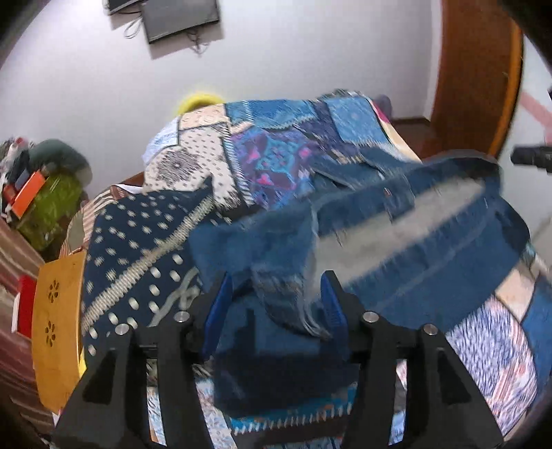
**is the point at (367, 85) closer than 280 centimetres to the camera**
Yes

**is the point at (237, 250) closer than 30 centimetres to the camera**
Yes

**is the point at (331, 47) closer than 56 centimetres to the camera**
No

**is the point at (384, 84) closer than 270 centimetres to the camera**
Yes

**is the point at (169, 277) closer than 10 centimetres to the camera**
No

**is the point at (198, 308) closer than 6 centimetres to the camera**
No

